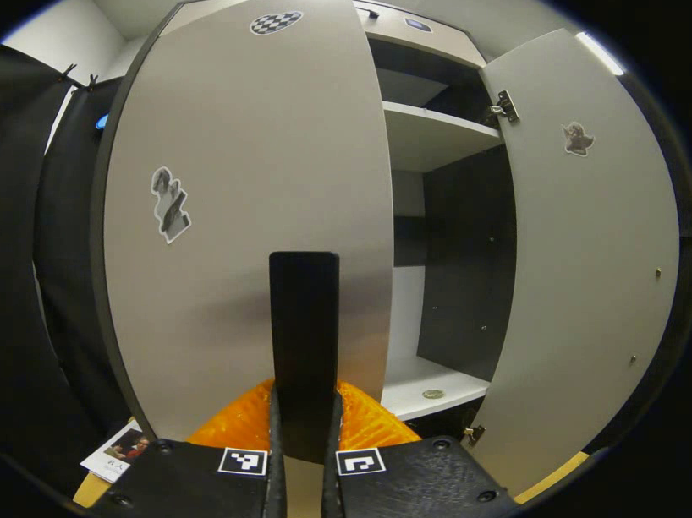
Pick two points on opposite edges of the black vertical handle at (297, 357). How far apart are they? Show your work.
Real size ≈ 2.8 cm
Edges: (274, 357), (337, 357)
Apparent size = 337 − 274 = 63 px
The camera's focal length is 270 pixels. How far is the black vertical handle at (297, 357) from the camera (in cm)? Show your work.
Depth = focal length × real size ÷ apparent size = 270 × 2.8 ÷ 63 = 12.0 cm
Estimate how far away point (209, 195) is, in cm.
18.2
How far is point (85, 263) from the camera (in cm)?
56.3
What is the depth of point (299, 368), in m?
0.114
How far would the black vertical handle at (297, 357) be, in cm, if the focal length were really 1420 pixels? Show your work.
Depth = focal length × real size ÷ apparent size = 1420 × 2.8 ÷ 63 = 63.1 cm
